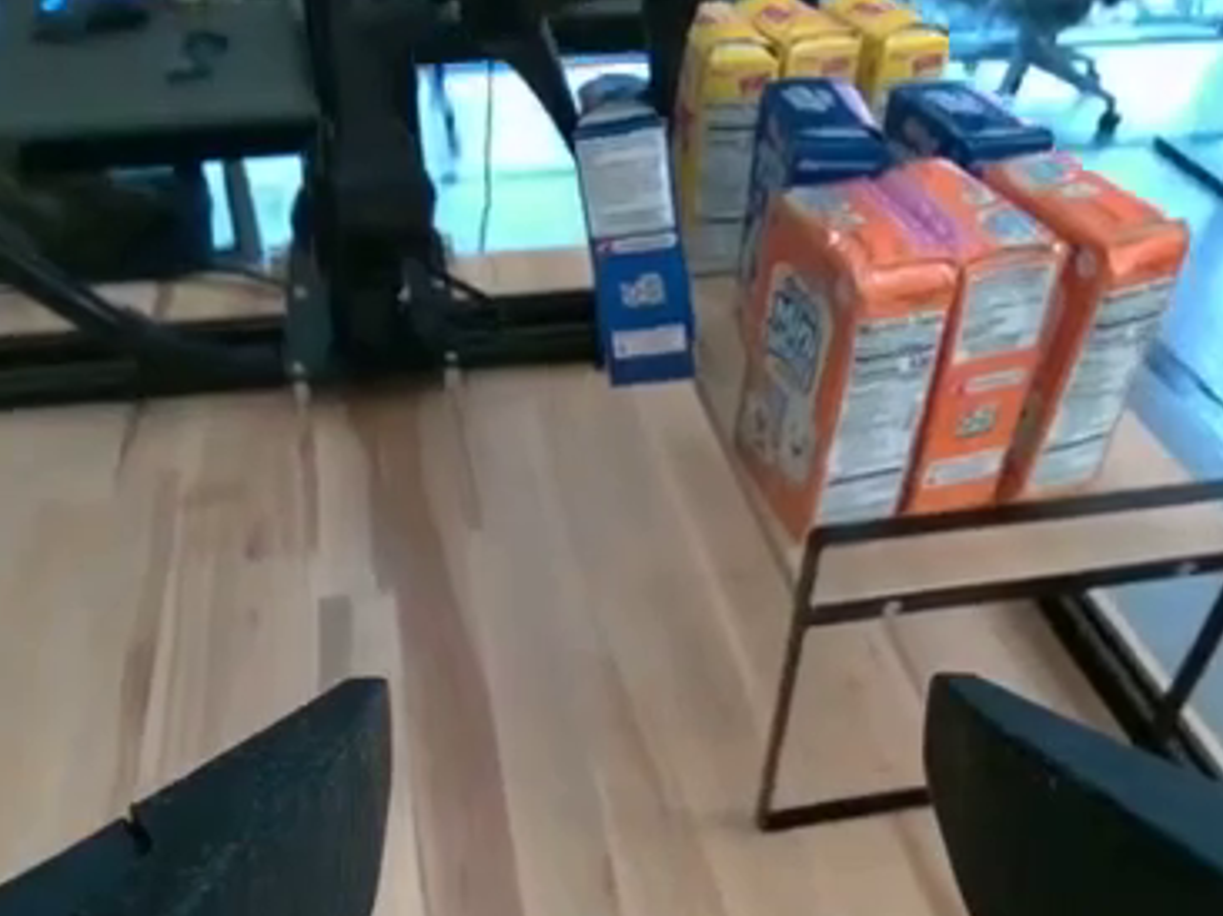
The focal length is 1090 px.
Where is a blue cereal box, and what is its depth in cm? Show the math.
Pixel: (639, 269)
Endpoints: (616, 79), (651, 378)
Apparent size = √((651 − 616)² + (378 − 79)²) = 301 px
Physical size ≈ 13.0 cm
Depth = focal length × physical size ÷ apparent size = 1090 × 13.0 ÷ 301 = 47.1 cm
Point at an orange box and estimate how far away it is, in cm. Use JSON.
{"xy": [1124, 242], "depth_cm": 38.1}
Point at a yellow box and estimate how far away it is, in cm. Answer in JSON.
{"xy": [900, 45], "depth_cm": 54.1}
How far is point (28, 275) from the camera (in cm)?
69.7
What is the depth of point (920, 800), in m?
0.522
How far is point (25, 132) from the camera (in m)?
0.983
